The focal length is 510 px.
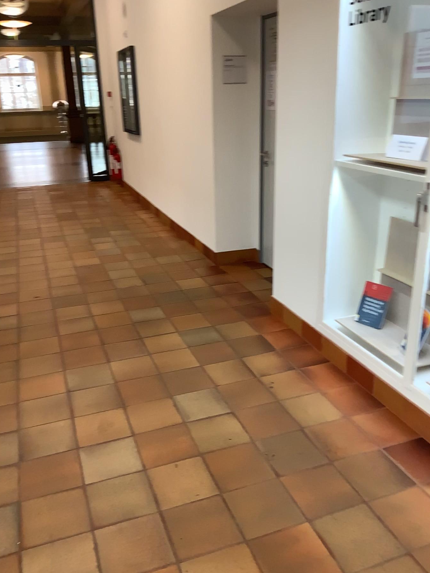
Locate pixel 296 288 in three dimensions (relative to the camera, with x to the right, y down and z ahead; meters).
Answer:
(0.55, 0.01, 3.40)

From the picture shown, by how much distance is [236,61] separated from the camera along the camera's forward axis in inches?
165

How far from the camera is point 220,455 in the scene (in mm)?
2259

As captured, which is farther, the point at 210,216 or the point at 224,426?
the point at 210,216

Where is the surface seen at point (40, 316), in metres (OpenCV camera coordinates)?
(-1.25, 0.22, 3.66)

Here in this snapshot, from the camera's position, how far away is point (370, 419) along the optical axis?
2.48 meters

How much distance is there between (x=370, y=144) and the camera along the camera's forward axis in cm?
279

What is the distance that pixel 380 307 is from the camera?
9.49ft

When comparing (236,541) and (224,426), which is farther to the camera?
(224,426)

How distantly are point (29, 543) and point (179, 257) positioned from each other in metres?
3.39

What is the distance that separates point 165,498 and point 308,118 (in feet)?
7.26

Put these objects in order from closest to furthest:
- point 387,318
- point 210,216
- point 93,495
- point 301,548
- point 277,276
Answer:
point 301,548
point 93,495
point 387,318
point 277,276
point 210,216

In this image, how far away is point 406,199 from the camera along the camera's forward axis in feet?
9.34

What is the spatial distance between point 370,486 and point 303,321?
1.49m

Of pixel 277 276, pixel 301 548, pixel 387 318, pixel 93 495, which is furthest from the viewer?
pixel 277 276

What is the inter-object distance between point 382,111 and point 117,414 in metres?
2.14

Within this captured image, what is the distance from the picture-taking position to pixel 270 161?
14.7 ft

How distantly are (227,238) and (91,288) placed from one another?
1344mm

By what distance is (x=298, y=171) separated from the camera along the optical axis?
10.4 feet

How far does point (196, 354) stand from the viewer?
3113 mm

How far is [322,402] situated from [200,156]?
3037 mm

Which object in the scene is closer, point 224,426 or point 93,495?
point 93,495

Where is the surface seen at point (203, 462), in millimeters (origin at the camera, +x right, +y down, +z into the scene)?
(-50, 761, 2210)
